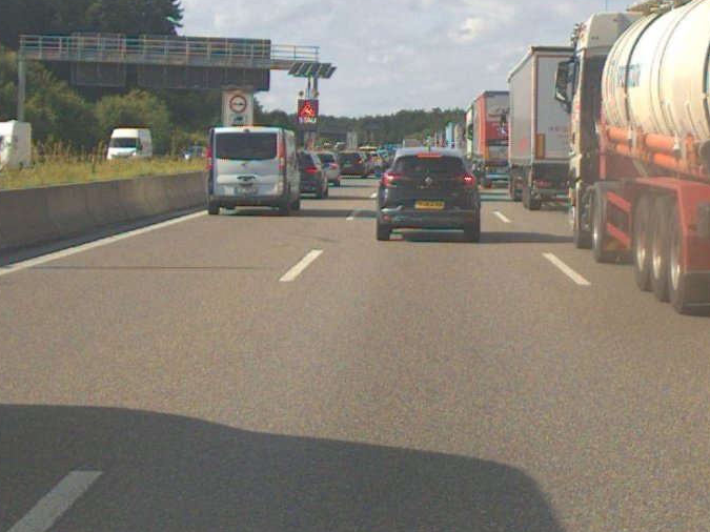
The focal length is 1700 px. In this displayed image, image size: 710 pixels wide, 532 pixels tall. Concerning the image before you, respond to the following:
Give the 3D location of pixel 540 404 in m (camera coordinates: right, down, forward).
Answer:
(1.13, 0.80, 10.36)

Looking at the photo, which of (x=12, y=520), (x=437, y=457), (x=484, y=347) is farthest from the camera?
(x=484, y=347)

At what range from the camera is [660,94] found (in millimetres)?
19238

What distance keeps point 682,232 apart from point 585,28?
1149 cm

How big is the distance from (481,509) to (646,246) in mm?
12248

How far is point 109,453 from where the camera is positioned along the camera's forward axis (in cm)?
881

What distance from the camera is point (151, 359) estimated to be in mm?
12747

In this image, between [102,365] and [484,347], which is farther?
[484,347]

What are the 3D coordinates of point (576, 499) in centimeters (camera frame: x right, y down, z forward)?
(99, 100, 760)

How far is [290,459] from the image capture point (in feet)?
28.1

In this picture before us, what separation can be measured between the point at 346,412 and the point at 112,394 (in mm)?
1635

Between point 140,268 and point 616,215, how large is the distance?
628cm

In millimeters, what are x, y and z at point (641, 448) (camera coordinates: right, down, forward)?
(1503, 913, 8915)

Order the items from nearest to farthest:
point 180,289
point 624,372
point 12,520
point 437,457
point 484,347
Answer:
point 12,520 < point 437,457 < point 624,372 < point 484,347 < point 180,289

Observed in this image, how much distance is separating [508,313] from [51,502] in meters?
9.10

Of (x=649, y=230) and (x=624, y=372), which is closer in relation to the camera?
(x=624, y=372)

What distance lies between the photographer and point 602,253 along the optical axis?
23640 millimetres

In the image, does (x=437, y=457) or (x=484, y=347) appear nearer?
(x=437, y=457)

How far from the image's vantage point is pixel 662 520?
23.6 feet

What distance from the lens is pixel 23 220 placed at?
27.8m

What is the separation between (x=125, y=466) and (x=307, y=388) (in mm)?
2784

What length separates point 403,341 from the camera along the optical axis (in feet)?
45.5

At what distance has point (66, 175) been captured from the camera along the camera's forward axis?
3477cm
